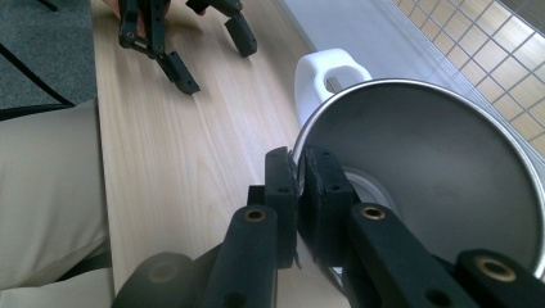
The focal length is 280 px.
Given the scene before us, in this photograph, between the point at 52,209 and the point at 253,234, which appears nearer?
the point at 253,234

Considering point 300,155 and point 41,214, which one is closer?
point 300,155

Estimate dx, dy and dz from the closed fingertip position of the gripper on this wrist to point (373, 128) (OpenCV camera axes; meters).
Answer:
(0.047, -0.020, 0.042)

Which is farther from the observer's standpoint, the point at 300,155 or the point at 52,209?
the point at 52,209

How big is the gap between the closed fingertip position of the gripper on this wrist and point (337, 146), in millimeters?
61

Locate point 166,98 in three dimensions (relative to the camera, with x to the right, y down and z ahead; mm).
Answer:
(-99, -52, 260)

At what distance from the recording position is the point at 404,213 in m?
0.17

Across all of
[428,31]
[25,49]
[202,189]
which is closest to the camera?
[202,189]

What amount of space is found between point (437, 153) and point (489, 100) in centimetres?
23.8

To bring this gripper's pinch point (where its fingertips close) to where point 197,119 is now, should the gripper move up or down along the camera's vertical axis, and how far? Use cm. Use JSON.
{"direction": "up", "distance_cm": 3.7}

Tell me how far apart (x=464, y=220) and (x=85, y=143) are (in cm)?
36.4

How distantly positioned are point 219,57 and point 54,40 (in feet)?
4.34

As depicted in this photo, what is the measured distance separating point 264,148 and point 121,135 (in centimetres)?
12.1

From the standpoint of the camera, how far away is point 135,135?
23.5 centimetres

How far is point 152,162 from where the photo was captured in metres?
0.23

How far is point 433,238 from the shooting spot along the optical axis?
141mm

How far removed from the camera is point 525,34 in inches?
15.79

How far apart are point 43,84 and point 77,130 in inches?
9.52

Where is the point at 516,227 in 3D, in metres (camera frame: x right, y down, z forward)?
(0.086, 0.026, 0.098)

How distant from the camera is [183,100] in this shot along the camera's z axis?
262 mm

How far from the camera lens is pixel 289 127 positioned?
0.26m

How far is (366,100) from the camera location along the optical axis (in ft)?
0.44

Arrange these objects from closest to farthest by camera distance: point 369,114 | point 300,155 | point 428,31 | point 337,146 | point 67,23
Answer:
point 300,155 → point 369,114 → point 337,146 → point 428,31 → point 67,23

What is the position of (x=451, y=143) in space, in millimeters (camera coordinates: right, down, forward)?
(86, -5, 133)

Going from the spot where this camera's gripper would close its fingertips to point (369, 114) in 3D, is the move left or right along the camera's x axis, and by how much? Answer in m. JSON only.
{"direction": "right", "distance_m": 0.042}

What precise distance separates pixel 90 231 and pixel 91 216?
1.8 centimetres

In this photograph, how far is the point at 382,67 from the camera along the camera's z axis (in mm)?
316
